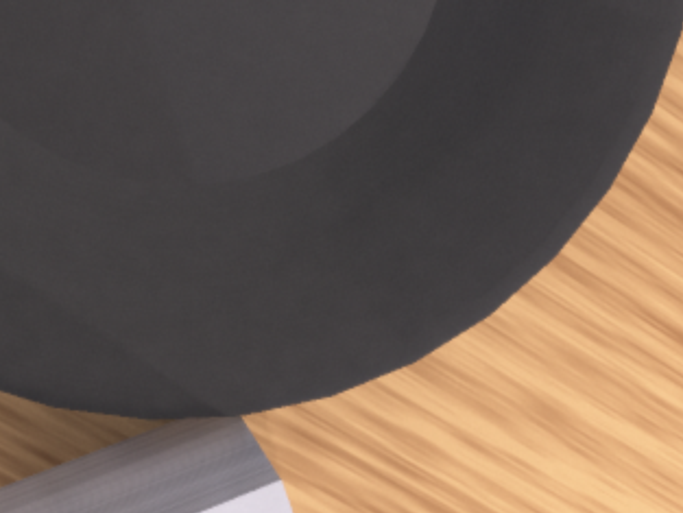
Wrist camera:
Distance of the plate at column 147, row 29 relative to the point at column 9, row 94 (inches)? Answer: 1.1 inches
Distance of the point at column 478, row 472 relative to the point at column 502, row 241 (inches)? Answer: 2.1 inches
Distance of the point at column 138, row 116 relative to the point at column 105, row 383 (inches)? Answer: 1.9 inches
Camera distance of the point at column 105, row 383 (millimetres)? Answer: 150 millimetres
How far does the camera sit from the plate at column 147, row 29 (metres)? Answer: 0.166 metres
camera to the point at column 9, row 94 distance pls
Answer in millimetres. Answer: 161 millimetres
